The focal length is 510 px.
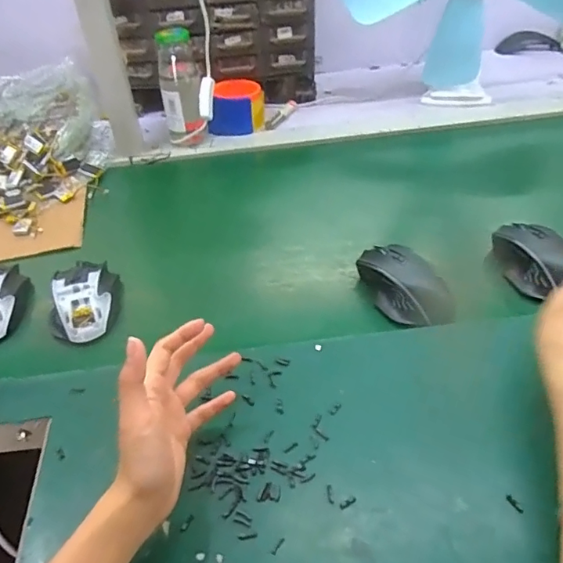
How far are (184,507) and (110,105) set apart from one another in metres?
0.573

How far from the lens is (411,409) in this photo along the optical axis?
0.435m

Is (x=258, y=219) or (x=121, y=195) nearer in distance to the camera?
(x=121, y=195)

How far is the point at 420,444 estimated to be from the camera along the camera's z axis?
415 millimetres

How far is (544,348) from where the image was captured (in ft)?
1.322

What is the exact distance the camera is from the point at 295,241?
0.912 metres

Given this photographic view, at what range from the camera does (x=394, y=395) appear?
44.7 cm

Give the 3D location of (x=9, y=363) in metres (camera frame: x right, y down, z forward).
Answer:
(-0.289, 0.088, 0.528)

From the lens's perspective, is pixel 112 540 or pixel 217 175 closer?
pixel 112 540

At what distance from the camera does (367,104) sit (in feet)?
2.848

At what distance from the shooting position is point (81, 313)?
20.96 inches

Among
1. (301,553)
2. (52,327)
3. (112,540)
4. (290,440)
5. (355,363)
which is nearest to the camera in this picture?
(112,540)

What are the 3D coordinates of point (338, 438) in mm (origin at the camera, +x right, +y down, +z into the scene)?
(48, 132, 429)

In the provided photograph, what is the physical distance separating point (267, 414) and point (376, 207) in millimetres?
550

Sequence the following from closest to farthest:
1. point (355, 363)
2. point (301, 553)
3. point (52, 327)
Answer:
point (301, 553) → point (355, 363) → point (52, 327)

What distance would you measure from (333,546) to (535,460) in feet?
0.564

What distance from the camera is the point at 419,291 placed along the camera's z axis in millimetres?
527

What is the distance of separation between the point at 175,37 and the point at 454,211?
53.6 centimetres

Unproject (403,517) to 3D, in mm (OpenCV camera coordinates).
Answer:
(89, 173, 378)

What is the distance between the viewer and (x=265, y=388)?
0.470m

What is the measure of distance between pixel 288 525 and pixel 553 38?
3.444ft

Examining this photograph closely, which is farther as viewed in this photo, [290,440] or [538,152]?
[538,152]

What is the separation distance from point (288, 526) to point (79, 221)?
0.487 m
